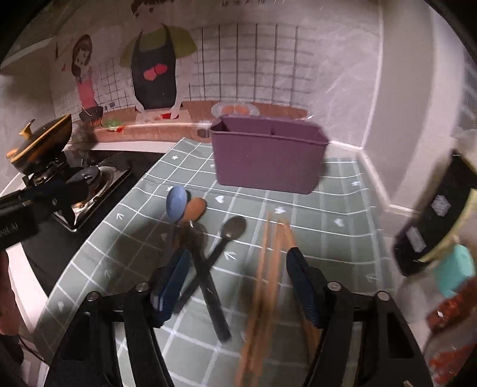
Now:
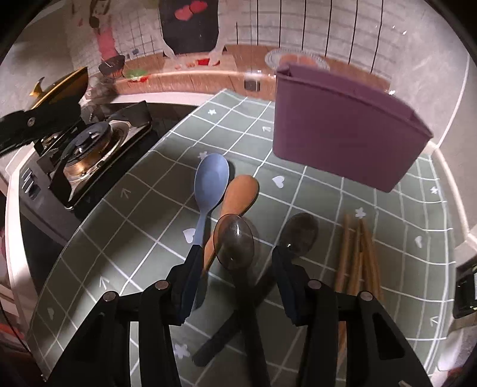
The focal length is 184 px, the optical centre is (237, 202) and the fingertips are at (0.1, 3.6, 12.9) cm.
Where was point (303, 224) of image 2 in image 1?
[236, 222]
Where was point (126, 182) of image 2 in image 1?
[119, 209]
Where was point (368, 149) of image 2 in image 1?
[278, 167]
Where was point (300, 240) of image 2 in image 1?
[234, 231]
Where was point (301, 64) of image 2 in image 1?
[234, 114]
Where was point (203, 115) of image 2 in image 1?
[168, 160]
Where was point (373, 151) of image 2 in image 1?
[282, 167]
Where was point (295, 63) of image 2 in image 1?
[230, 114]
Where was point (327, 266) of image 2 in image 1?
[254, 244]
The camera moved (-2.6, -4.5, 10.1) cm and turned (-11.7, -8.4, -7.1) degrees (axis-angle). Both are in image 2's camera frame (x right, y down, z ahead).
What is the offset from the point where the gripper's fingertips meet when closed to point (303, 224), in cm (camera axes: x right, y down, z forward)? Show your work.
Same point in image 1: (236, 222)
Lens distortion: too large to triangulate
Estimated depth ~ 16.7 cm
Right of the camera ~ 6.3 cm
Down from the camera ~ 2.2 cm
From the fingertips = (right, down, depth) - fingertips = (6.3, 2.2, 16.7) - (0.1, 3.6, 12.9) = (6.2, -1.4, 3.8) cm
If I closed now, would that point be between the fingertips? no
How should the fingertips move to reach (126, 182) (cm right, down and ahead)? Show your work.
Same point in image 1: (119, 209)
Lens distortion: too large to triangulate
Estimated depth ~ 19.8 cm
Right of the camera ~ -13.8 cm
Down from the camera ~ -2.4 cm
From the fingertips = (right, down, depth) - fingertips = (-13.8, -2.4, 19.8) - (0.1, 3.6, 12.9) = (-13.9, -6.0, 6.9) cm
If I closed now, would that point be between the fingertips? no
